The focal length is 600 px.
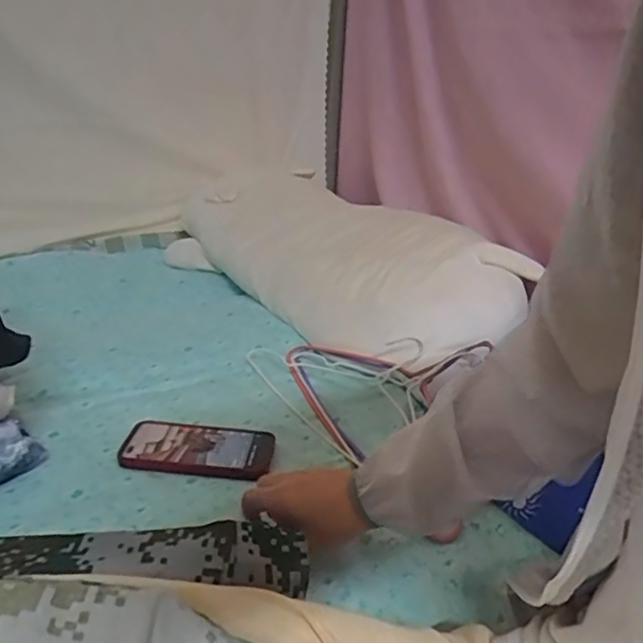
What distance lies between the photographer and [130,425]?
2.358ft

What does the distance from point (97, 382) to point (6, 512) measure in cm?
26.3

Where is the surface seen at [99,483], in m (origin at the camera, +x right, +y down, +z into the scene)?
(-0.231, 0.169, 0.620)

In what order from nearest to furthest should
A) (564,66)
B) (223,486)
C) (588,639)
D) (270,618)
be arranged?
(588,639) → (270,618) → (223,486) → (564,66)

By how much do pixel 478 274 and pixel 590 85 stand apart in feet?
1.050

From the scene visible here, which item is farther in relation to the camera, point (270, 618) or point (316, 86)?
point (316, 86)

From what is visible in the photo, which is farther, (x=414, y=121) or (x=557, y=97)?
(x=414, y=121)

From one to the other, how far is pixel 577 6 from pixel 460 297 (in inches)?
17.89

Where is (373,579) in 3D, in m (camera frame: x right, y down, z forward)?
(0.046, 0.227, 0.524)

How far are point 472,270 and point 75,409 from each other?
58.8 centimetres

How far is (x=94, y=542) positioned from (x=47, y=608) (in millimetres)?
180

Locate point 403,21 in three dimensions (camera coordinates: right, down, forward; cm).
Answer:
(16.1, -59.0, 116.9)

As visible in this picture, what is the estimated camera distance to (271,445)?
0.688 m

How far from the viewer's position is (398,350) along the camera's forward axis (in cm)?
82.1

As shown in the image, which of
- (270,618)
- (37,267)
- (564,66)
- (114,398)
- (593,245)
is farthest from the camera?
(37,267)

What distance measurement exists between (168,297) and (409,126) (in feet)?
1.970

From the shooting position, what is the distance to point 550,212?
0.933 m

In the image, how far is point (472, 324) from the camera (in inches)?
32.72

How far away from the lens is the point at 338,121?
4.710 ft

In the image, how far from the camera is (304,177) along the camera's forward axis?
4.445 ft

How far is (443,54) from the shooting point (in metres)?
1.076

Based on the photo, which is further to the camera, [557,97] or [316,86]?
[316,86]

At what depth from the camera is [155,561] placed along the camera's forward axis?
404mm
